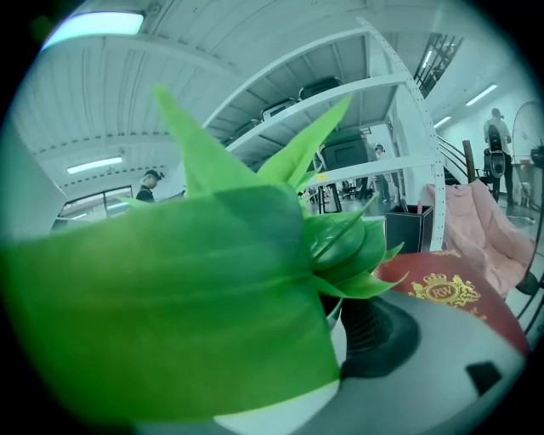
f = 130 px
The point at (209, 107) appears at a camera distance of 1.8 meters.
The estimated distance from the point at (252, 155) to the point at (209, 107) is 1.7 meters.
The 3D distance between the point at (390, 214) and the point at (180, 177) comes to 5.4 meters.
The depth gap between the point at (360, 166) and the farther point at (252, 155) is 0.7 meters.
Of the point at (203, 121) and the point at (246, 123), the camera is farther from the point at (203, 121).
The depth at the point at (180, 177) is 4.0 meters.
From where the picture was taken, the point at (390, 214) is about 0.2 meters away.
